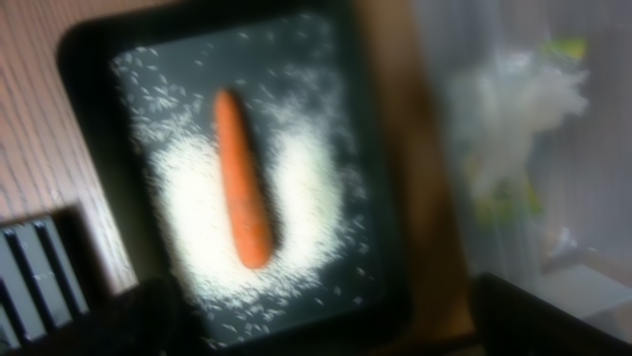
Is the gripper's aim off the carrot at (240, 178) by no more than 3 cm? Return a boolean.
false
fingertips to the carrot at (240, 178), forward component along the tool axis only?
Still 14.3 cm.
